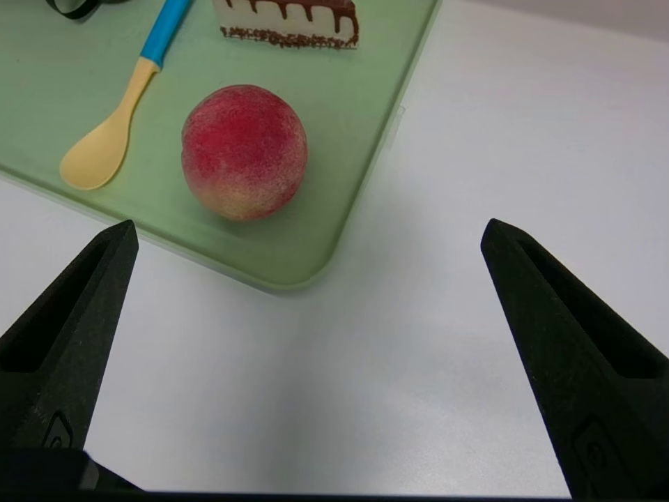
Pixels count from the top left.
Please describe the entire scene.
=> A light green tray lies on a white surface and extends beyond the upper left of the view. On it are a red and yellowish peach, a spoon with a cream bowl and a blue handle, and part of what looks like a slice of cake with brown topping, while a black object is partly visible in the corner. Two dark gripper fingers reach in from the left and right sides.
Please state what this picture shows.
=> The picture shows a green tray on a white surface, holding a peach, a spoon and what appears to be a slice of cake, with dark gripper fingers at the sides.
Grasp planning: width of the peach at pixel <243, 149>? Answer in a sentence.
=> The peach at pixel <243, 149> measures 69 millimetres across.
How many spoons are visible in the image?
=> One spoon.
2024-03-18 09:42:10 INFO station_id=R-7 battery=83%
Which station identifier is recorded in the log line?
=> The recorded station identifier is R-7.
